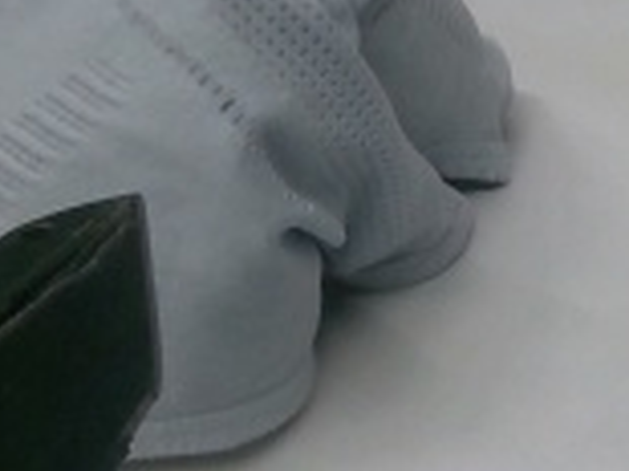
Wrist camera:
camera-to-spot at (330, 310) distance (cm): 27.8
the spot at (541, 379) distance from lens (cm): 23.6
farther from camera (the spot at (468, 50) vs the spot at (371, 91)): spot at (468, 50)
the spot at (395, 302) vs the spot at (294, 270) nearer: spot at (294, 270)
depth of the spot at (200, 343) (cm): 20.8
3D distance between the spot at (294, 270) and the spot at (330, 310) (cm): 6.8
